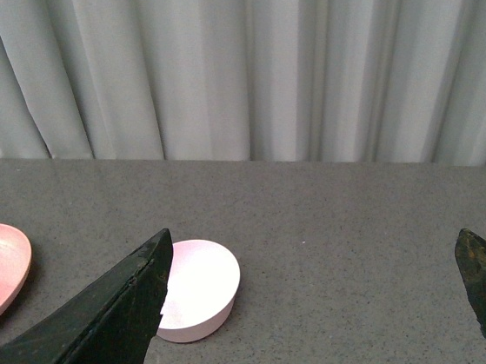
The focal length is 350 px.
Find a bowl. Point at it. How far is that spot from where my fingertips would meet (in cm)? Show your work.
Where the fingertips would meet: at (305, 237), depth ≈ 10.0 cm
Bowl: at (205, 281), depth ≈ 44.1 cm
Forward = object depth - fingertip depth = 44.1 - 10.0 = 34.1 cm
Right of the fingertips ≈ -10.1 cm
Down from the fingertips ≈ 13.3 cm
Straight-line distance = sqrt(forward^2 + right^2 + down^2) = sqrt(34.1^2 + (-10.1)^2 + 13.3^2) = 38.0 cm
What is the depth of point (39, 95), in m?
0.617
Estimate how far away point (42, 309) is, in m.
0.408
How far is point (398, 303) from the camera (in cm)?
41.5
